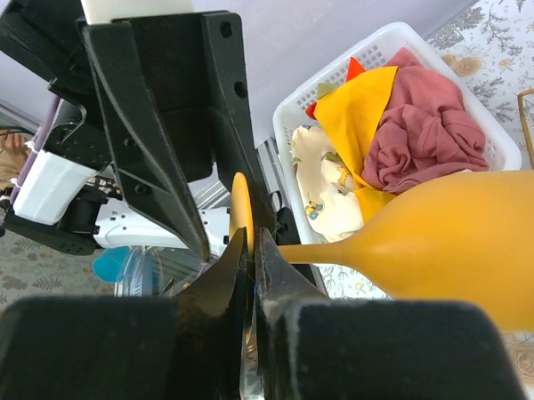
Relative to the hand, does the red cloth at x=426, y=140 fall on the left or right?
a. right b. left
a
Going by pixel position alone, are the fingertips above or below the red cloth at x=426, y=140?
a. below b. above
a
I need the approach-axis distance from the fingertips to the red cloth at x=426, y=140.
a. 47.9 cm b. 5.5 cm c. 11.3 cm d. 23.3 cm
d
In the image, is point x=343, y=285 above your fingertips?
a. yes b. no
b
